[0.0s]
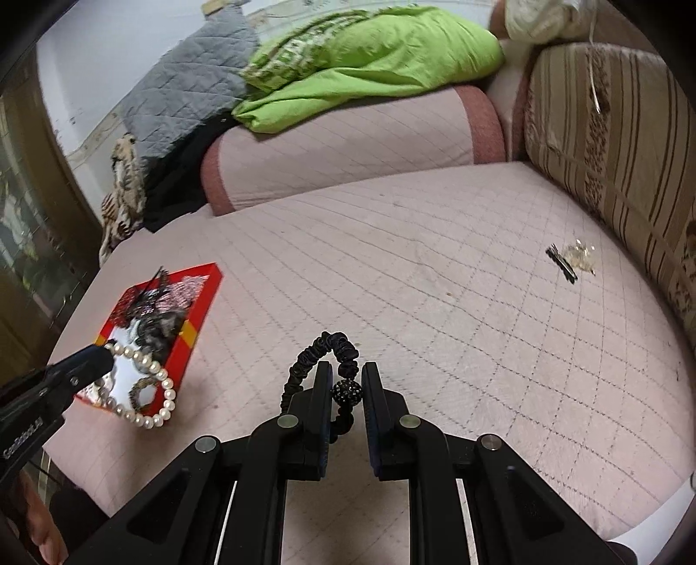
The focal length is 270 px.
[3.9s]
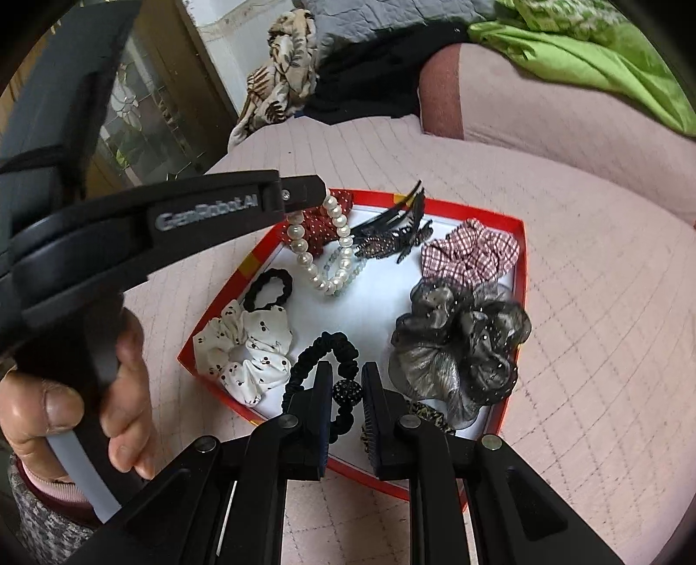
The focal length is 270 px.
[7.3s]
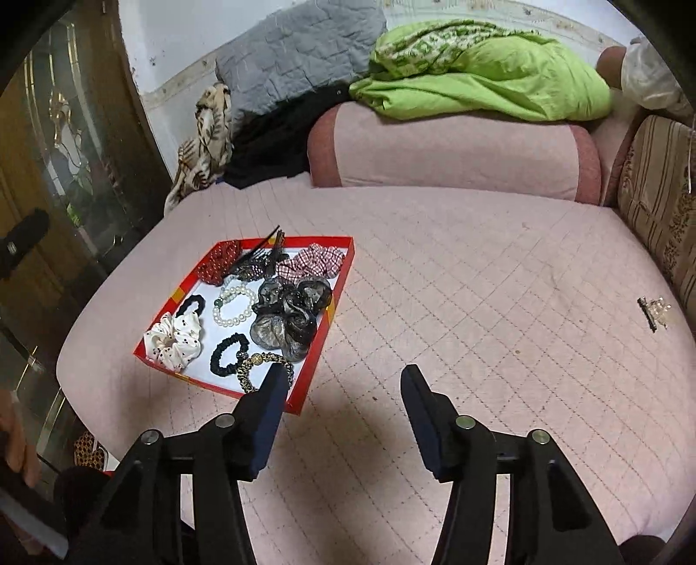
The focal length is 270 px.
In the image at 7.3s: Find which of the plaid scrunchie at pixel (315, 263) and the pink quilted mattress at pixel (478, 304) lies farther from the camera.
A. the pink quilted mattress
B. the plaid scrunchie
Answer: B
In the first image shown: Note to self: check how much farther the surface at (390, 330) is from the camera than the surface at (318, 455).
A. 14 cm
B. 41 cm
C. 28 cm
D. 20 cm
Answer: D
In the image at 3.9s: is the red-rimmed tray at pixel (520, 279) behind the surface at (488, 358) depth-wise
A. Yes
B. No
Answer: A
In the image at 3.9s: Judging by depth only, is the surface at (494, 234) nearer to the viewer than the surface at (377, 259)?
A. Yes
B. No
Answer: A
